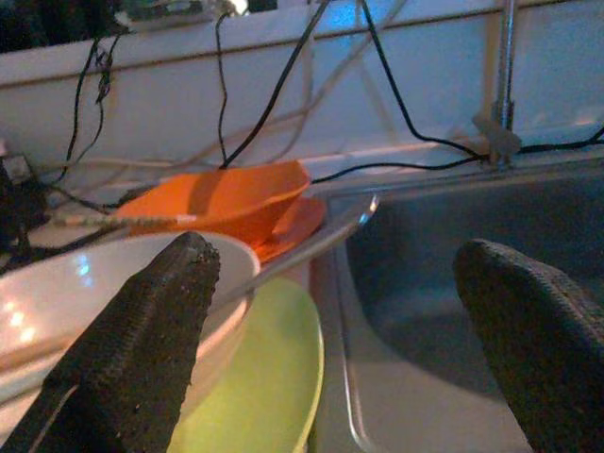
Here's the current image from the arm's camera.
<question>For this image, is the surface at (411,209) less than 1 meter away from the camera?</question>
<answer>Yes</answer>
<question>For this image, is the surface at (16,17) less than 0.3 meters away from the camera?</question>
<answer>No</answer>
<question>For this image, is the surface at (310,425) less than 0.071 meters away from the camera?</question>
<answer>No</answer>
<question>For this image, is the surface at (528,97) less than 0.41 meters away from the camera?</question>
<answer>No</answer>
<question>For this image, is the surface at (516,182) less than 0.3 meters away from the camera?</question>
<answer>No</answer>
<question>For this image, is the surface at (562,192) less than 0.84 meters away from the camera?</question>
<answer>Yes</answer>
